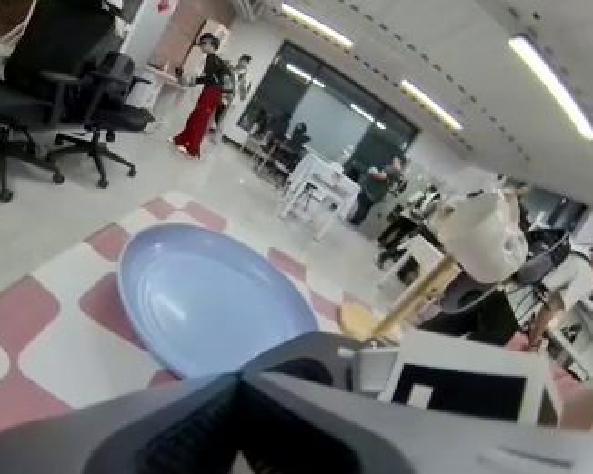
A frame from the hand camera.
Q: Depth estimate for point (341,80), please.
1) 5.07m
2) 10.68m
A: 1
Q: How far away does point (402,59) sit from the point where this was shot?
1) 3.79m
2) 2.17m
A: 1
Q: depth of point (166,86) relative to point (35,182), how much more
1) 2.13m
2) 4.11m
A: 1
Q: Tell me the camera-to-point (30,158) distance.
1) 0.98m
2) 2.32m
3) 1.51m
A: 1
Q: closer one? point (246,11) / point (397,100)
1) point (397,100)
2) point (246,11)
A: 2
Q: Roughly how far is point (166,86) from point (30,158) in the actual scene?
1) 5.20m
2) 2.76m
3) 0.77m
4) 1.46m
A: 2
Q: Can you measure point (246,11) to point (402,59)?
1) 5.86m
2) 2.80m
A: 2
